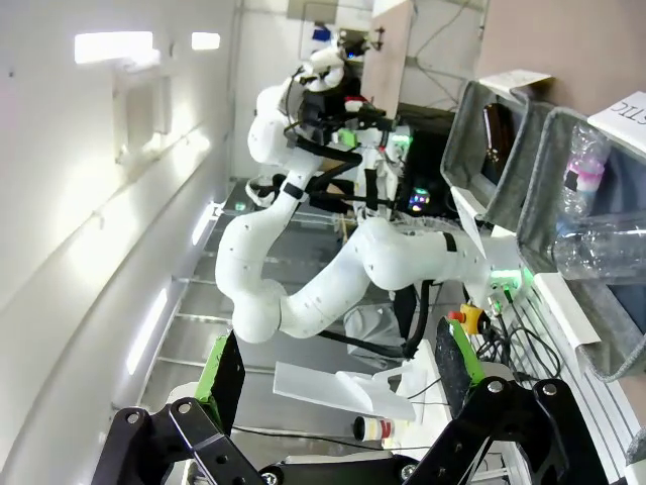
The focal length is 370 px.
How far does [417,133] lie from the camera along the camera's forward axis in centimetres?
158.3

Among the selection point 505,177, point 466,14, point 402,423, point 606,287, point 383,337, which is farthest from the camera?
point 383,337

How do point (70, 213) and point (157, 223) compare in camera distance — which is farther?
point (157, 223)

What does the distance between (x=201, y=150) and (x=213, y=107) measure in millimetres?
682

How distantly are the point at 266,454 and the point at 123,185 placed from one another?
2.270 m

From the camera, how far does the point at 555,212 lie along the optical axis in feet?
1.451

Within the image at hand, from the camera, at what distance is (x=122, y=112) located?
222.2 cm

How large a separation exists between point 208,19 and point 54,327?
11.862 feet

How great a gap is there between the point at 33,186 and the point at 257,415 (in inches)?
90.26

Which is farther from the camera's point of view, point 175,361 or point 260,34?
point 260,34

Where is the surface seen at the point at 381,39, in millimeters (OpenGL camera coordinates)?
(288, 1136, -1761)

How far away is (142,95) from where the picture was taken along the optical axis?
96.86 inches

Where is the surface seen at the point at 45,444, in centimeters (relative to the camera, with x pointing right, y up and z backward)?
(-159.2, -109.9, -140.5)

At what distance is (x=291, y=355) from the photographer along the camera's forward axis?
3.199 metres

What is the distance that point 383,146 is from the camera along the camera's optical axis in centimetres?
170.7

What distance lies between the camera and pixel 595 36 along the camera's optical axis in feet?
1.222

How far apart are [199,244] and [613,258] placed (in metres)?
4.355

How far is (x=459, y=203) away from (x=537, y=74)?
0.908ft

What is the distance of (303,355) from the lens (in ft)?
10.569

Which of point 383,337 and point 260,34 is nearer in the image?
point 383,337

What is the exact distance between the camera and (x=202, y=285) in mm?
3763

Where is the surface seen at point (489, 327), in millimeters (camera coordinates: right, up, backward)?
(400, -195, -838)

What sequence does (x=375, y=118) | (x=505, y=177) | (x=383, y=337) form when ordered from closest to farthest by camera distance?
(x=505, y=177)
(x=375, y=118)
(x=383, y=337)
